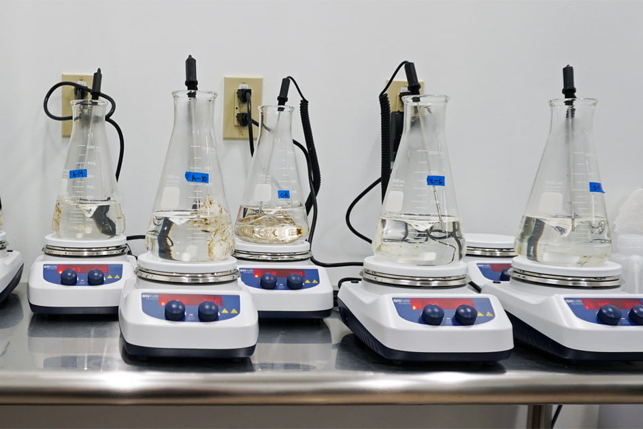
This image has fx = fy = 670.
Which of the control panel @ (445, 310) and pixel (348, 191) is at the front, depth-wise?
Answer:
the control panel @ (445, 310)
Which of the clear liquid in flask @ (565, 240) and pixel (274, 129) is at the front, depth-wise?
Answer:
the clear liquid in flask @ (565, 240)
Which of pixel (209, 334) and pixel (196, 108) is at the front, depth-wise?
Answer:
pixel (209, 334)
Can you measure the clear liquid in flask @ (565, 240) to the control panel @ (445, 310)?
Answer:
about 8.7 inches
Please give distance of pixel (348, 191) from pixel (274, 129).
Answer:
about 10.6 inches
